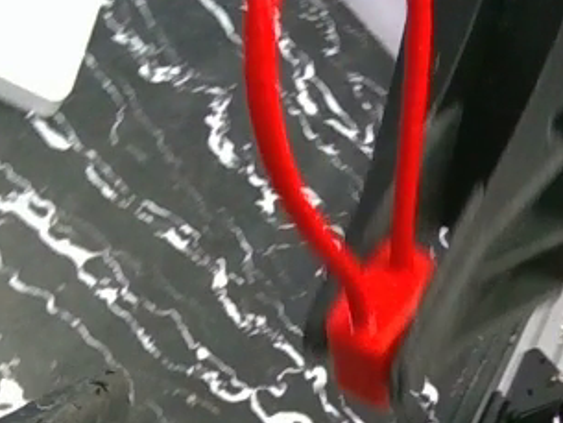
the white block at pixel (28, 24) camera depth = 53.0 cm
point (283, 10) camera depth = 71.2 cm
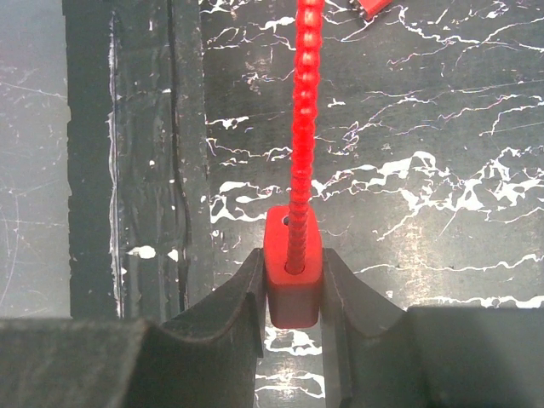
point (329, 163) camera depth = 34.4 cm
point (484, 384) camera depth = 3.2 cm
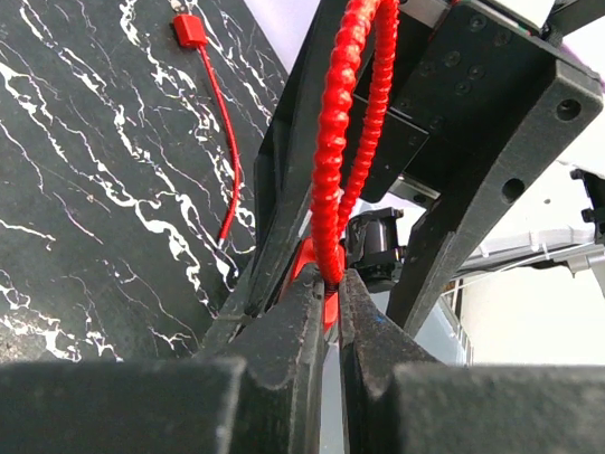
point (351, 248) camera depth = 56.1 cm
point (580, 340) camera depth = 261.7 cm
